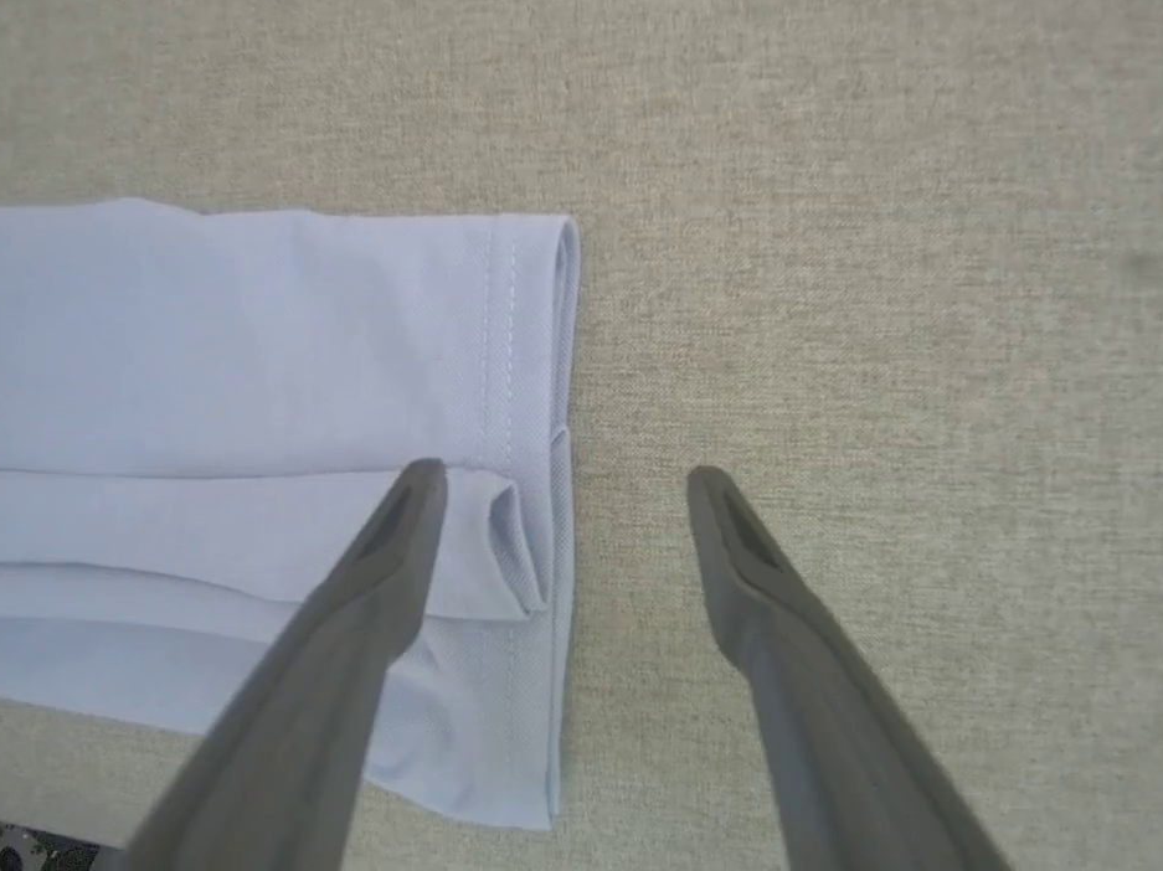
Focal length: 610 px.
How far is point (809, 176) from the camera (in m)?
0.140
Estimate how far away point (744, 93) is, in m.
0.143
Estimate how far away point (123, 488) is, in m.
0.171
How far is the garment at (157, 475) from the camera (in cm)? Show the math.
Physical size: about 15.1 cm
Edge pixels: (148, 724), (167, 207)
Size in pixels = sqrt((167 - 148)^2 + (724 - 207)^2) = 517 px
Distance = focal length * physical size / size in pixels = 610 * 15.1 / 517 = 17.8 cm
